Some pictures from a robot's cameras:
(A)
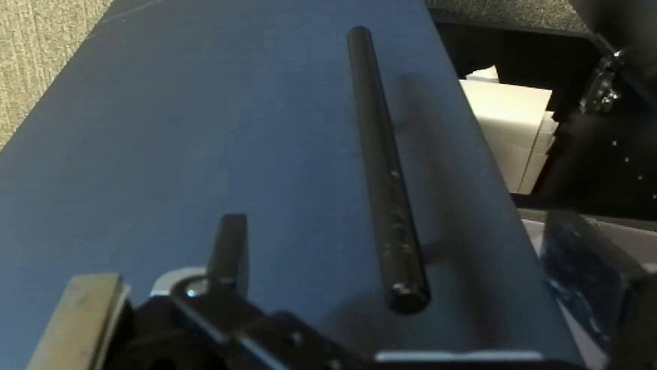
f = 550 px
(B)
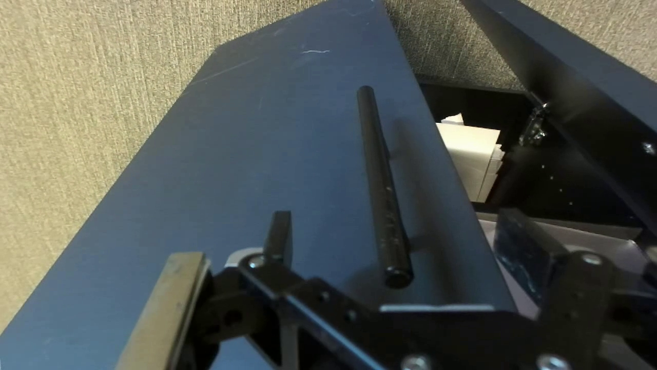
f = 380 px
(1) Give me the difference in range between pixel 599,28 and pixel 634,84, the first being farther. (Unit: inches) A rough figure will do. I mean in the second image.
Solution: It's 22 in deeper.
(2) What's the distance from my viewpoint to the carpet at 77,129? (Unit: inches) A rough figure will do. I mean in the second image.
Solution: The camera is 38 in from the carpet at 77,129.
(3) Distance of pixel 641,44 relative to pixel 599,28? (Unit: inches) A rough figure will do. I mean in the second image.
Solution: About 4 in apart.
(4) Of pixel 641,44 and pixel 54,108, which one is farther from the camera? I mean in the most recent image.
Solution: Pixel 54,108.
